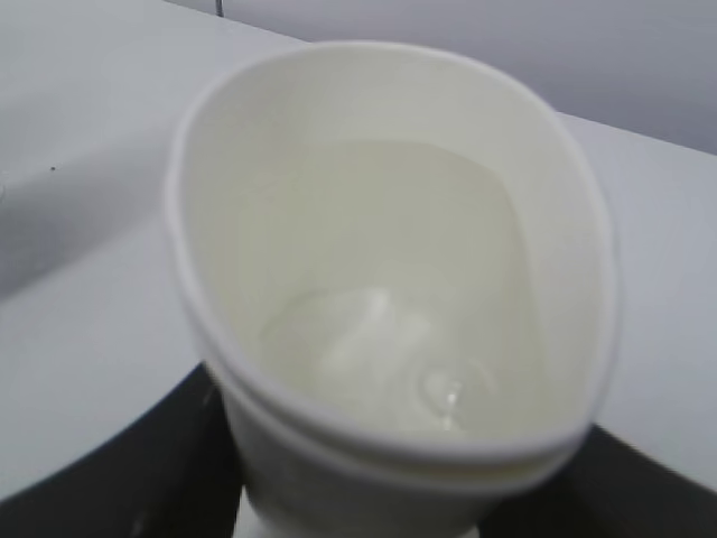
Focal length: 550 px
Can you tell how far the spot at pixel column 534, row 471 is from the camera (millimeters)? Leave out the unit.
69

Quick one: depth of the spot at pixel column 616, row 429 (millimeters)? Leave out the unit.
153

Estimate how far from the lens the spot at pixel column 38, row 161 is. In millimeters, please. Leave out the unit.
263

